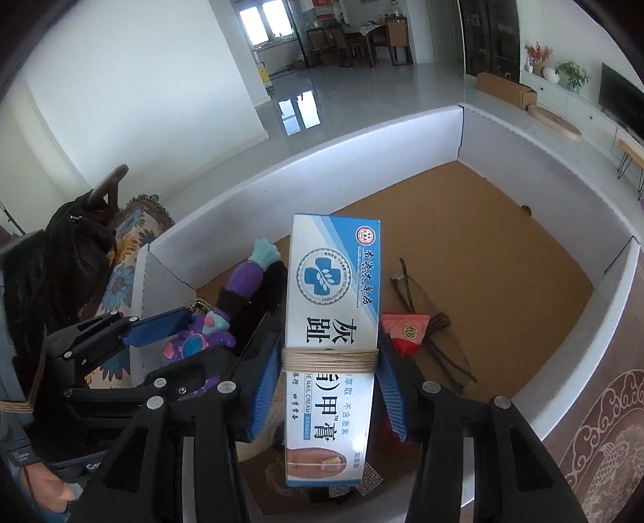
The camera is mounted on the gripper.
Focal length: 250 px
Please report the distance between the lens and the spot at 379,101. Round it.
1.85 metres
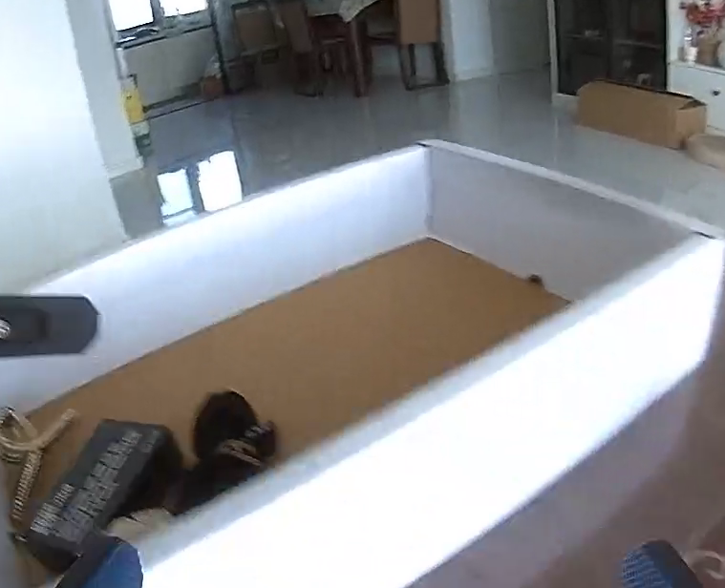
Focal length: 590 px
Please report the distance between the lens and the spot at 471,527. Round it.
0.27 metres
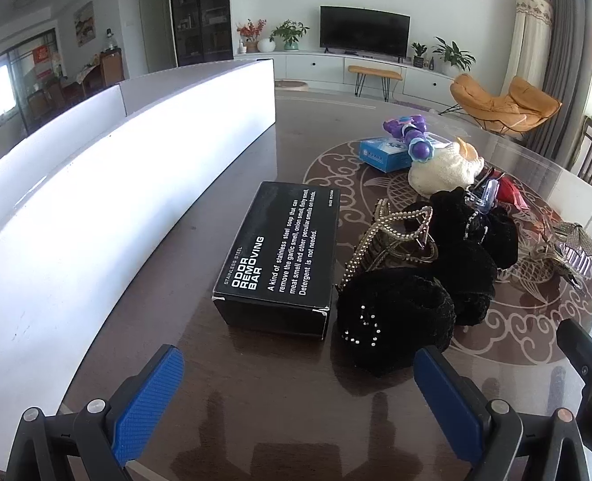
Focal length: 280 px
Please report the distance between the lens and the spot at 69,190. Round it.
0.11 metres
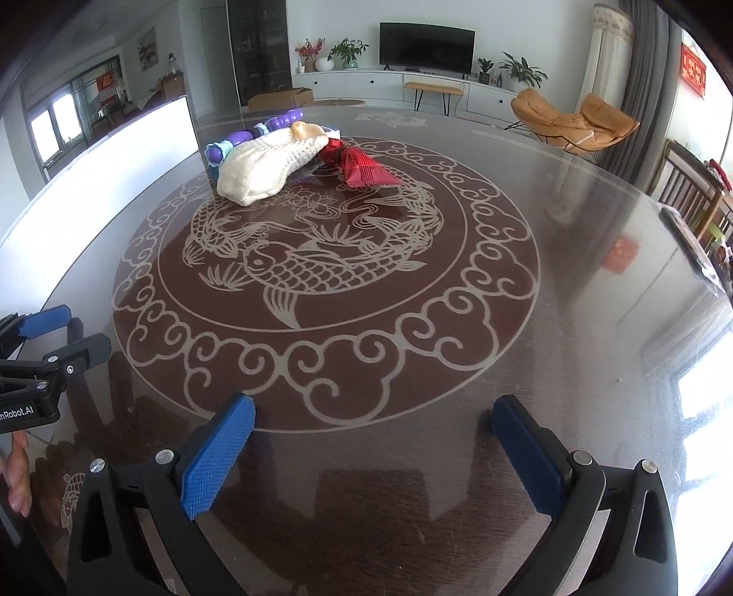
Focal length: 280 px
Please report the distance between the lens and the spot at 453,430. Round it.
0.11 metres
